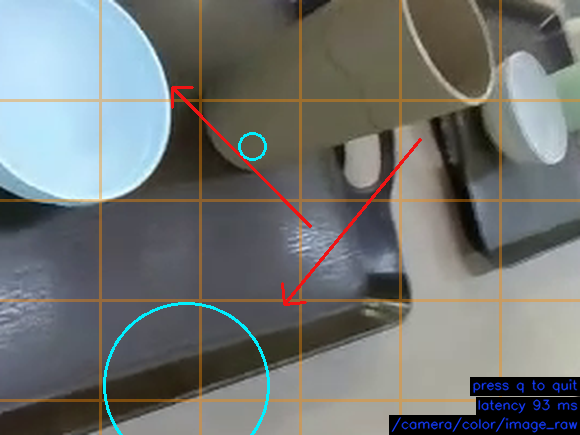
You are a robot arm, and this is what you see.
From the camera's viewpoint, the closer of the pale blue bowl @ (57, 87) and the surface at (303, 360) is the pale blue bowl @ (57, 87).
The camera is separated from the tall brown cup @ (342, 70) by 15.6 in.
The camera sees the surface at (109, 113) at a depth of 15.3 in.
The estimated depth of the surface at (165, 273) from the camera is 16.9 in.
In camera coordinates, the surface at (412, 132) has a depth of 26.2 in.
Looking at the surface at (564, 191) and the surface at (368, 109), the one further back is the surface at (564, 191).
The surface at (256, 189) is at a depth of 19.6 in.
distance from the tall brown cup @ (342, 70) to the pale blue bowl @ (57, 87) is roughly 5.6 in
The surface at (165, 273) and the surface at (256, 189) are 3.8 in apart.
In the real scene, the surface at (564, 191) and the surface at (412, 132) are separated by 11.9 in, point to point.
